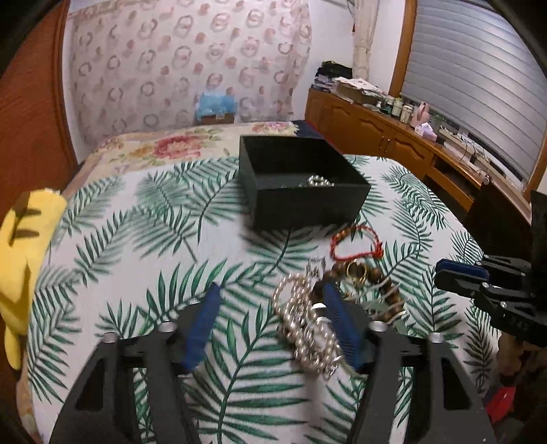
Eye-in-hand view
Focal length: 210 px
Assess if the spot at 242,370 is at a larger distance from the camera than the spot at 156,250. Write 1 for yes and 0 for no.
0
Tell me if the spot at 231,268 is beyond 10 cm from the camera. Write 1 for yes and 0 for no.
1
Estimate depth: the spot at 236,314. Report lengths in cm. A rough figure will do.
16 cm
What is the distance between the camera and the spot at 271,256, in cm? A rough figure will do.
20 cm
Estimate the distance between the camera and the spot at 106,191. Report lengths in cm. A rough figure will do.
24 cm
